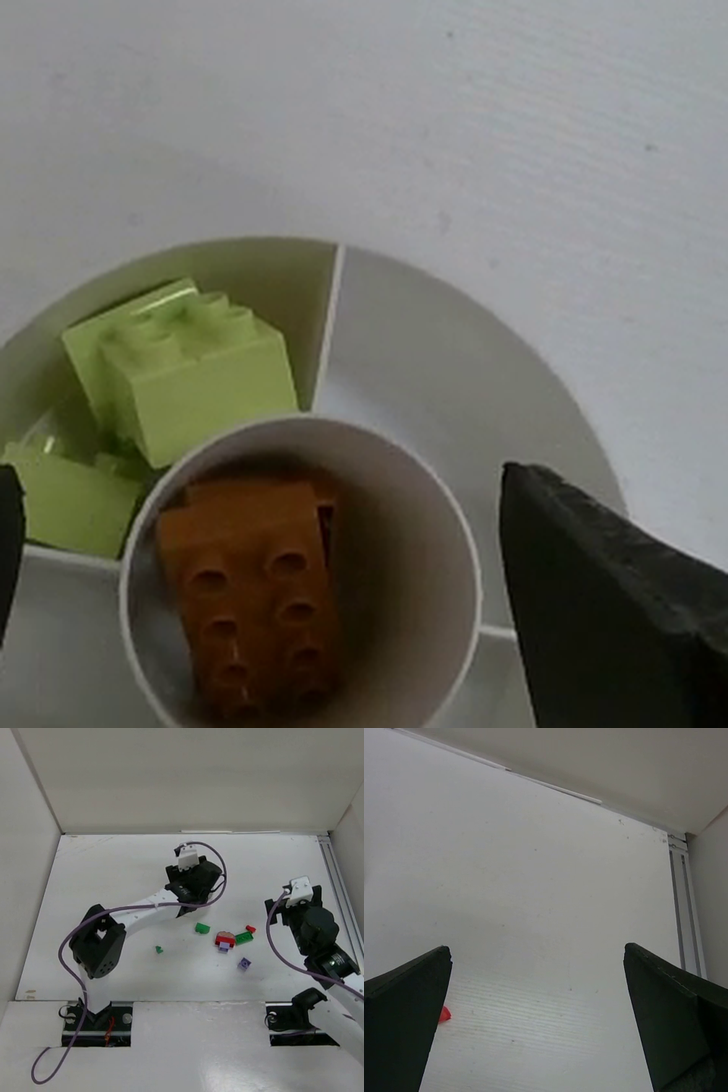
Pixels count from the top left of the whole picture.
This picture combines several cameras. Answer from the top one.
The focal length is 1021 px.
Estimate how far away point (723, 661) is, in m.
0.076
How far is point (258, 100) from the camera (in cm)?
32.3
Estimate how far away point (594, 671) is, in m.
0.103
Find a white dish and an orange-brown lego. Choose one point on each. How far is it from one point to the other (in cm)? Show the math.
White dish: at (417, 350), depth ≈ 23.0 cm
Orange-brown lego: at (261, 584), depth ≈ 20.5 cm
Offset in the image plane ≈ 5.9 cm
Depth offset = 23.0 - 20.5 = 2.5 cm
Distance = sqrt(offset in the image plane^2 + depth offset^2) = sqrt(5.9^2 + 2.5^2) = 6.4 cm
